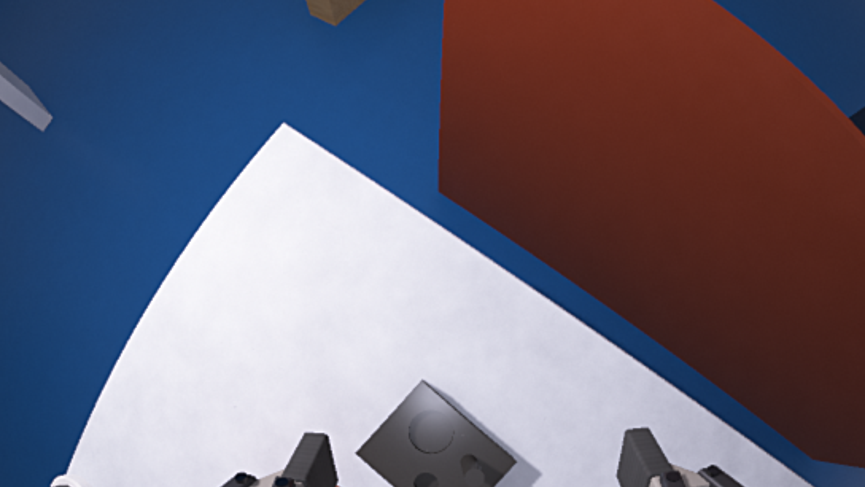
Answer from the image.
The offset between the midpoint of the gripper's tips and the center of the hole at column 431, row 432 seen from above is 3.0 cm.
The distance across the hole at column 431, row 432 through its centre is 3.9 cm.
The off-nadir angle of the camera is 16 deg.
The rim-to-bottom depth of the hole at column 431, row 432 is 0.7 cm.
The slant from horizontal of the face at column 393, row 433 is 0 deg.
